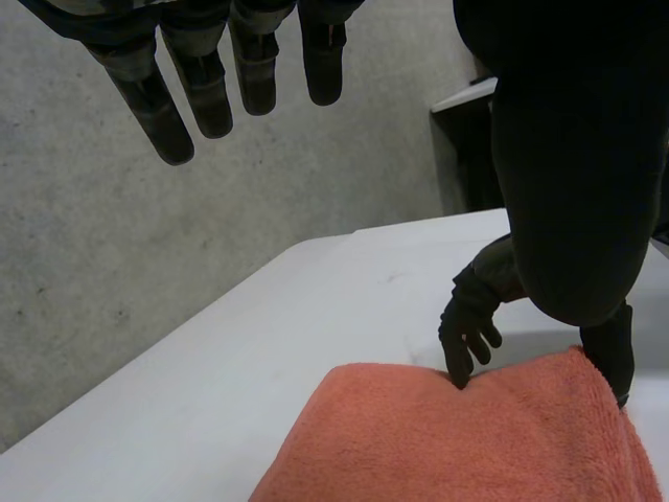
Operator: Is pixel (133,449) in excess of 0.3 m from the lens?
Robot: yes
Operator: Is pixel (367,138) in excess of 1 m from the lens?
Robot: yes
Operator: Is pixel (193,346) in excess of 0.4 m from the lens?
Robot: yes
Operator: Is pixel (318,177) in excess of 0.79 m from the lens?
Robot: yes
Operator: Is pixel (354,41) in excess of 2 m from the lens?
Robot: no
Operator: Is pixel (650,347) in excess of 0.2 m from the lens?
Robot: yes
